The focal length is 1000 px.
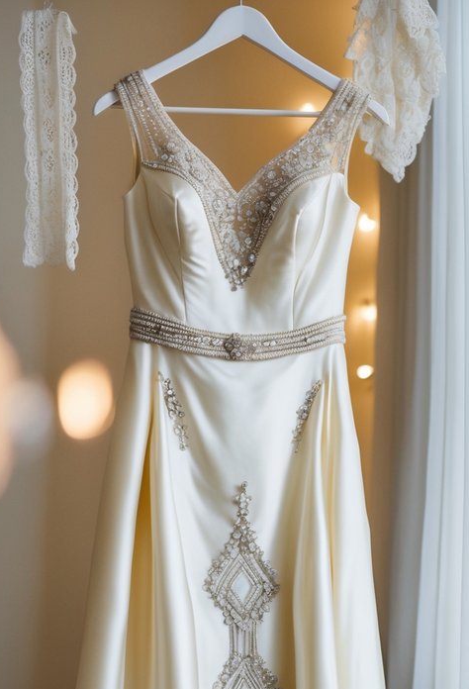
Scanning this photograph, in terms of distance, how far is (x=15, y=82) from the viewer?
2.59m

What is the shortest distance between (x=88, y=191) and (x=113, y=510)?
3.71 ft

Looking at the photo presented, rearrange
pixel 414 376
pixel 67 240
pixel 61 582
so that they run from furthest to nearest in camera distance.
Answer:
1. pixel 61 582
2. pixel 414 376
3. pixel 67 240

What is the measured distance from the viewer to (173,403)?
173cm

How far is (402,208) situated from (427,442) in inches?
21.3

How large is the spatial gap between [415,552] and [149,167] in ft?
3.04

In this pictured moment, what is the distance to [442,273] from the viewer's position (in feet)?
6.43

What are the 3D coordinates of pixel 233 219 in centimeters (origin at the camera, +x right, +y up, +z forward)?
(0, 22, 179)

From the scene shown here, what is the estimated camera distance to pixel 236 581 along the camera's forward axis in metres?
1.70

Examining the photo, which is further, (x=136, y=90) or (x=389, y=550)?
(x=389, y=550)

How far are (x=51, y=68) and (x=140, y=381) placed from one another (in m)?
0.53

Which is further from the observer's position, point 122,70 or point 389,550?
point 122,70

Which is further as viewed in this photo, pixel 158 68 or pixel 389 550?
pixel 389 550

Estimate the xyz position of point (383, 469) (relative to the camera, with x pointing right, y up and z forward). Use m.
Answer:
(0.33, -0.28, 2.21)

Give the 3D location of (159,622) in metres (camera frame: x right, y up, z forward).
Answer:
(-0.12, -0.45, 1.60)

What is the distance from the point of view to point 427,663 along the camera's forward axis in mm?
1925

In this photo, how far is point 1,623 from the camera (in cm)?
248

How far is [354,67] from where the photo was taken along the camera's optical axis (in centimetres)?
168

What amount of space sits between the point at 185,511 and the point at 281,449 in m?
0.20

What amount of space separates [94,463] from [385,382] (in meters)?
0.78

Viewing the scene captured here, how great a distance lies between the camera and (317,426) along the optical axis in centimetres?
173

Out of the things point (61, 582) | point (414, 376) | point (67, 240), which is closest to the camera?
point (67, 240)

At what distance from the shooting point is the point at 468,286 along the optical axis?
1852 millimetres
